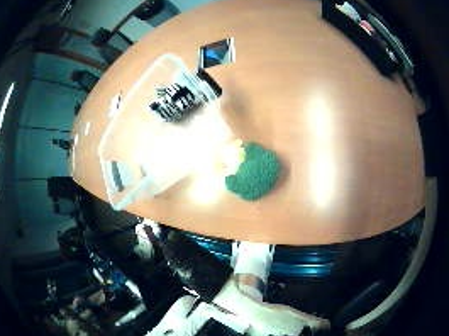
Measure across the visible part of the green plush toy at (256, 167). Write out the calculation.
True span ≈ 11.9 cm
Opposite edges: (240, 197), (267, 150)
Span in the image = √((267 − 240)² + (197 − 150)²) = 54 px
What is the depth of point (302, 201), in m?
0.279
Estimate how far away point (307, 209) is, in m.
0.272
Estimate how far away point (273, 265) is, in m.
0.339
